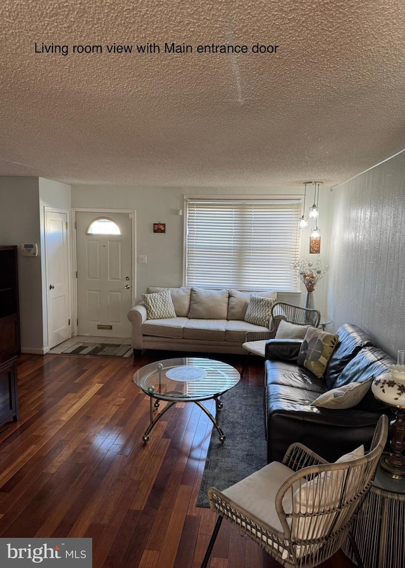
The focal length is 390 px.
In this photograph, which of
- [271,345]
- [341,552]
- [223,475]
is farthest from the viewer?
[271,345]

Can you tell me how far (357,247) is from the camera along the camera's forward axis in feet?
13.6

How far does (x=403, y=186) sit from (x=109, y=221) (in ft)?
14.6

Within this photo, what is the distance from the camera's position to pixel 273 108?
2164 mm

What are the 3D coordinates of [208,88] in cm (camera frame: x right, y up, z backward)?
(3, 94, -188)

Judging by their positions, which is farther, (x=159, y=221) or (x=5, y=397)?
(x=159, y=221)

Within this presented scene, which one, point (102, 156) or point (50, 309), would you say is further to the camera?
point (50, 309)

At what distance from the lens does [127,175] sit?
15.7 feet

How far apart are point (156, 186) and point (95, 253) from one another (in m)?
1.45

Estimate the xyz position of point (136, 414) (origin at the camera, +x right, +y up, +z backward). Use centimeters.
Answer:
(-63, -124, -373)

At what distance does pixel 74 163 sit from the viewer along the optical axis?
4039 mm

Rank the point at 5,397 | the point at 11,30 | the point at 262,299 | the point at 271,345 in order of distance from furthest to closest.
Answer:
the point at 262,299
the point at 271,345
the point at 5,397
the point at 11,30

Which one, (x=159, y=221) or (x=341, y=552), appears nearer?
(x=341, y=552)

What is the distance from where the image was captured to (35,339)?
216 inches

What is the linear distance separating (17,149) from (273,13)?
2905mm

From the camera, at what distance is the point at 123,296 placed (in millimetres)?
6289

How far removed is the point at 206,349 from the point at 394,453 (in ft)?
11.3

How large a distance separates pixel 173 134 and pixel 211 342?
318 cm

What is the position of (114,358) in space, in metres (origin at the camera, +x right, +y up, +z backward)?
(-1.22, -1.02, -5.41)

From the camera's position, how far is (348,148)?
120 inches

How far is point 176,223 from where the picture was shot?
6094mm

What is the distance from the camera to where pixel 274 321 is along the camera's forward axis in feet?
16.6

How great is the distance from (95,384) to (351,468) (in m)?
3.43
